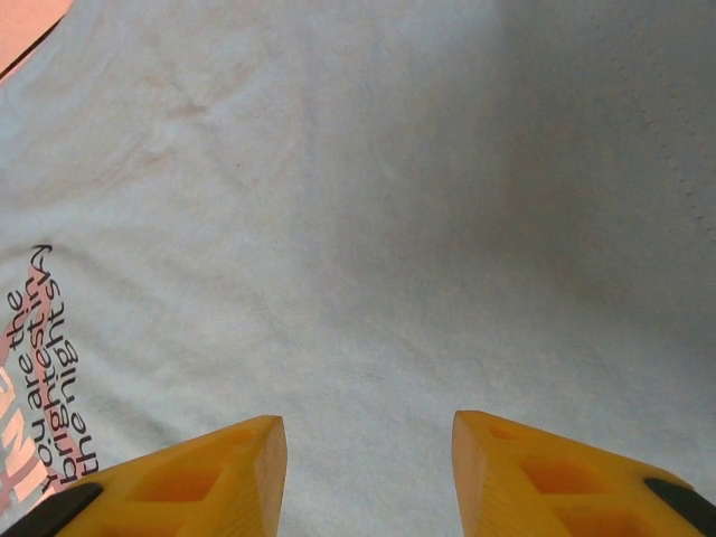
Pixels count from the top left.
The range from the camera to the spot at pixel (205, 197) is 0.190 metres.
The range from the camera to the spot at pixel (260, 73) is 0.175 metres.
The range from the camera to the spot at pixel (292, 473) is 0.167 metres.
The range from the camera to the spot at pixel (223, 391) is 0.185 metres.
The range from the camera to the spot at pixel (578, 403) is 0.120 metres.
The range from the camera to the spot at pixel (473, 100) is 0.134 metres.
